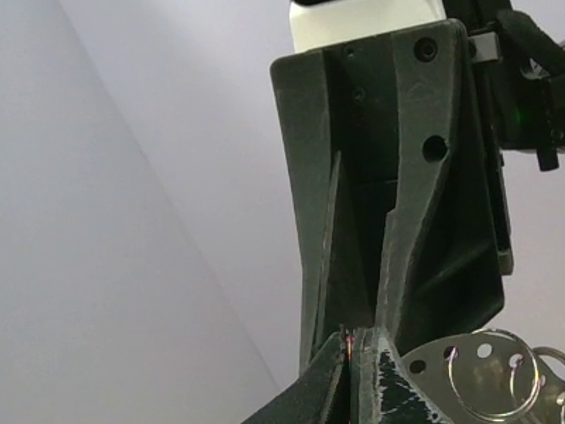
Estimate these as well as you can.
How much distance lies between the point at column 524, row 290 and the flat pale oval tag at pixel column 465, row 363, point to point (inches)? 27.8
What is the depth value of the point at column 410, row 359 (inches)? 5.9
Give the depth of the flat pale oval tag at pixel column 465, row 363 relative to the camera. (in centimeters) 14.5
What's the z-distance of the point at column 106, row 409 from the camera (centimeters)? 83.1
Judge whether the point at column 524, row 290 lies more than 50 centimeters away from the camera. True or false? true
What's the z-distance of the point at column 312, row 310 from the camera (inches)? 6.8
